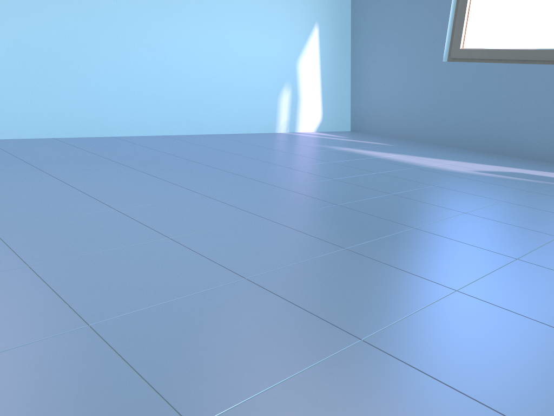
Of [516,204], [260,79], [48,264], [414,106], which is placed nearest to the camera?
[48,264]

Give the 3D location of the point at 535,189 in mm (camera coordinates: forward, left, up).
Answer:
(2555, -1376, 97)

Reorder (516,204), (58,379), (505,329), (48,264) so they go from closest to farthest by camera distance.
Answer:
(58,379), (505,329), (48,264), (516,204)

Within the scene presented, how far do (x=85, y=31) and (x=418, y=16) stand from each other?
9.22ft

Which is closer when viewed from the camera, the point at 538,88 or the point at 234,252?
the point at 234,252

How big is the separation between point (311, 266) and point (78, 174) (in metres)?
1.34

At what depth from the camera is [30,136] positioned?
3.03m

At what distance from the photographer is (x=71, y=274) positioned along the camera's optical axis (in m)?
1.13

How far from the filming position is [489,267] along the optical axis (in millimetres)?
1366

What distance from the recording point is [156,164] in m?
2.49

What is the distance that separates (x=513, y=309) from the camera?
112 cm

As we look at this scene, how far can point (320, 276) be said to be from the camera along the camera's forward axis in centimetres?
122

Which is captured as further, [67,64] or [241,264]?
[67,64]

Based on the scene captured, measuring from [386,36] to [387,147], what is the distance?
129cm

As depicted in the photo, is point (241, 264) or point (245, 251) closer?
point (241, 264)

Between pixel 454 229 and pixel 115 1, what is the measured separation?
2649 millimetres

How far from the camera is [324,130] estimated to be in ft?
15.5

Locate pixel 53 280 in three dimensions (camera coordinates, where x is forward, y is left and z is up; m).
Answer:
(1.09, 0.51, -0.16)

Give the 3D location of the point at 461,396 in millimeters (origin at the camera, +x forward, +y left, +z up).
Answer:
(782, -300, -307)

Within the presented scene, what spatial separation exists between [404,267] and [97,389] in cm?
86

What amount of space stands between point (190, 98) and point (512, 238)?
2.68 metres

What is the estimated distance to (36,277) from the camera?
3.61 feet

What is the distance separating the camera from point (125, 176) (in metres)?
2.17
